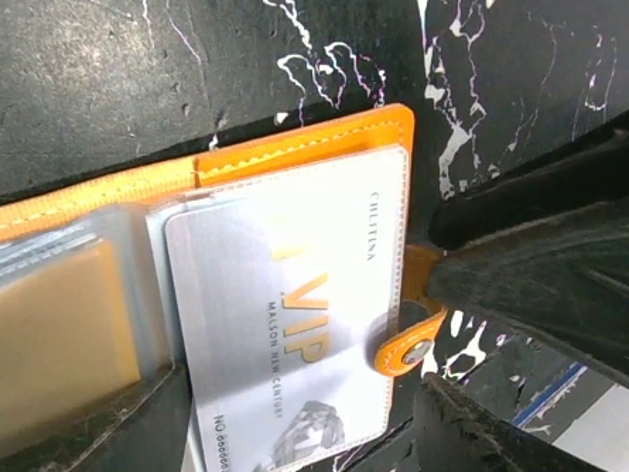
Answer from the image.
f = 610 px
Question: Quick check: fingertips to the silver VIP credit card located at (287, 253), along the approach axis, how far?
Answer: Approx. 0.6 inches.

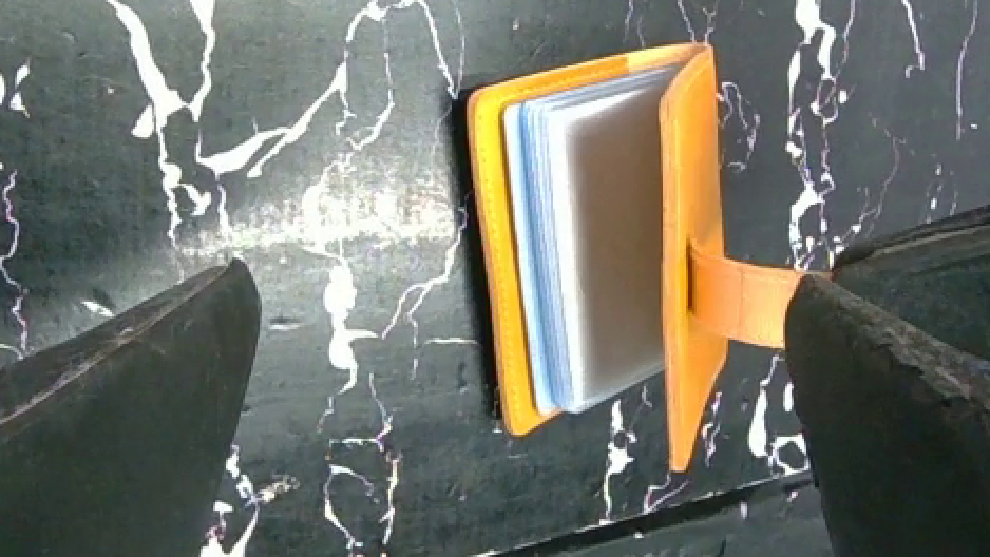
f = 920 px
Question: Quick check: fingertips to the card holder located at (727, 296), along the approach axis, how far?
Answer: Approx. 2.3 inches.

